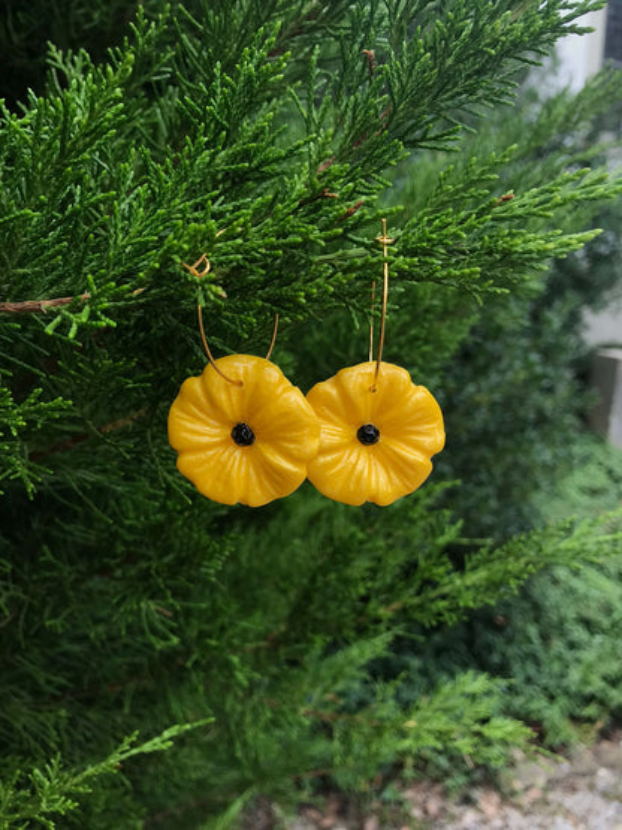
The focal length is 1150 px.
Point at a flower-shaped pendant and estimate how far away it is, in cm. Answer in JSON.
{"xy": [242, 431], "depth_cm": 20.4}
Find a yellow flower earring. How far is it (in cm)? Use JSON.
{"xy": [373, 426], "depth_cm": 21.1}
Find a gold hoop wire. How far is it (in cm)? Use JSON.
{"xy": [201, 319], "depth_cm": 20.3}
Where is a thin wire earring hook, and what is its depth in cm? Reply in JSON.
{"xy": [385, 302], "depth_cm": 21.3}
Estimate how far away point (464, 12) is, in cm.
22.2
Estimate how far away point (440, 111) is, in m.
0.232
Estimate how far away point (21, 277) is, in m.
0.203
